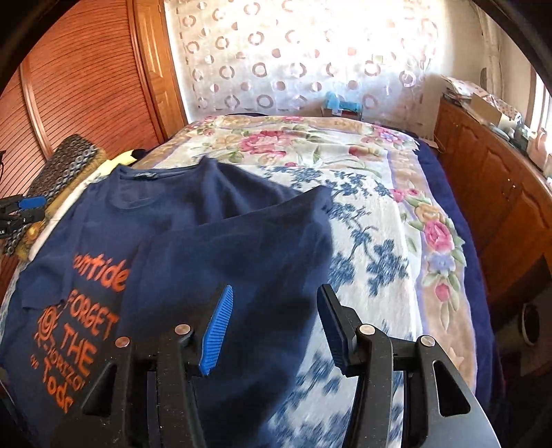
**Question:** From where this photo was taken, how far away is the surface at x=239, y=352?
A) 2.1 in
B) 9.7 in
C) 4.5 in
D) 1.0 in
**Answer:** C)

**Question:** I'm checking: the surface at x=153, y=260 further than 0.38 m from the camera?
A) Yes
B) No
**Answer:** B)

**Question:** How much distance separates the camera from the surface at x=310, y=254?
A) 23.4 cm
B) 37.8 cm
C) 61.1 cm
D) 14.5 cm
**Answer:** D)

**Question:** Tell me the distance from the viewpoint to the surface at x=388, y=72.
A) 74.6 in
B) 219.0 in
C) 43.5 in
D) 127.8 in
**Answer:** C)

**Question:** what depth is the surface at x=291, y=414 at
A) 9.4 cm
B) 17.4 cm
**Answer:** A)

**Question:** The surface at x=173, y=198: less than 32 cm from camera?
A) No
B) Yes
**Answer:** B)

